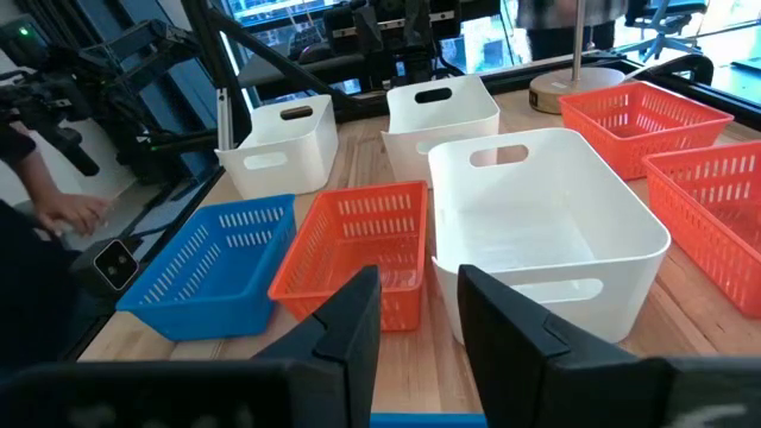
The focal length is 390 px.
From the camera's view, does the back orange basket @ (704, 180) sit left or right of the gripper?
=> Right.
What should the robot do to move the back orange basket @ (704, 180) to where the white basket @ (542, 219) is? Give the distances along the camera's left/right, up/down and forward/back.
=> 130 mm to the left / 36 mm down / 41 mm forward.
